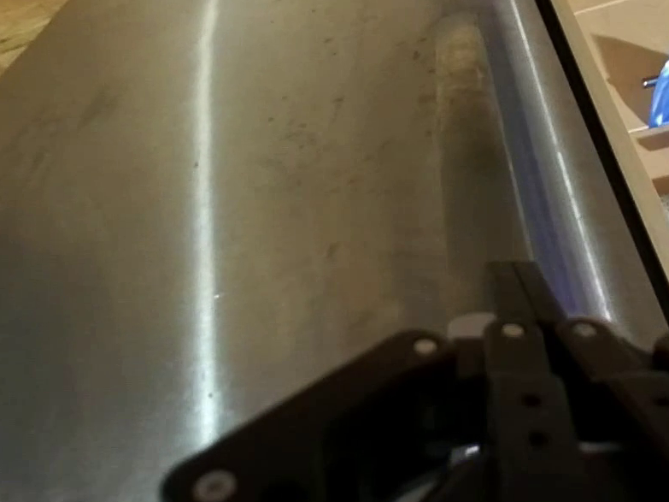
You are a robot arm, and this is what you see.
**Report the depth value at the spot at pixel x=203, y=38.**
approx. 760 millimeters

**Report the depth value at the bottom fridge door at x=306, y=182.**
approx. 449 millimeters

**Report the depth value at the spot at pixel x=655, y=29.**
approx. 774 millimeters

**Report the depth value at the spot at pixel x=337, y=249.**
approx. 384 millimeters

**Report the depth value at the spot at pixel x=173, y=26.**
approx. 839 millimeters

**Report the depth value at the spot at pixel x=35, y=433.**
approx. 390 millimeters

